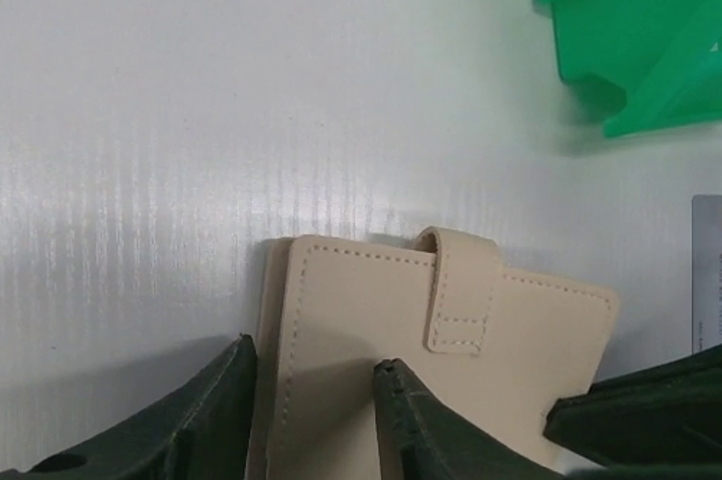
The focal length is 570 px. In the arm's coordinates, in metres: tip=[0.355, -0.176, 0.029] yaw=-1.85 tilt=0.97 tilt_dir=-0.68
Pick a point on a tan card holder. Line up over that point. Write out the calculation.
Tan card holder: pixel (499, 337)
Where the gripper would land: (320, 372)
Gap right in the picture: about 0.054 m
Gap up in the picture: about 0.007 m
Picture right, in the arm's axes = (cos(yaw), sin(yaw)) = (cos(-1.85), sin(-1.85)) = (-0.276, -0.961)
Picture up, in the arm's axes = (-sin(yaw), cos(yaw)) = (0.961, -0.276)
Move = gap right * picture right + gap up * picture up = 0.054 * (-0.276, -0.961) + 0.007 * (0.961, -0.276) = (-0.008, -0.054) m
Target = tip + move = (0.355, -0.176) + (-0.008, -0.054) = (0.347, -0.230) m
Length of the move = sqrt((-0.008)^2 + (-0.054)^2) = 0.055 m
Already lined up (within 0.02 m)? 0.055 >= 0.02, so no
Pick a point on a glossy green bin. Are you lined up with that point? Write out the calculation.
Glossy green bin: pixel (675, 36)
Where the gripper would land: (320, 372)
Gap right in the picture: about 0.096 m
Gap up in the picture: about 0.094 m
Picture right, in the arm's axes = (cos(yaw), sin(yaw)) = (cos(-1.85), sin(-1.85)) = (-0.276, -0.961)
Picture up, in the arm's axes = (-sin(yaw), cos(yaw)) = (0.961, -0.276)
Move = gap right * picture right + gap up * picture up = 0.096 * (-0.276, -0.961) + 0.094 * (0.961, -0.276) = (0.064, -0.118) m
Target = tip + move = (0.355, -0.176) + (0.064, -0.118) = (0.419, -0.294) m
Length of the move = sqrt(0.064^2 + (-0.118)^2) = 0.134 m
Lined up (within 0.02 m)? 0.134 >= 0.02, so no
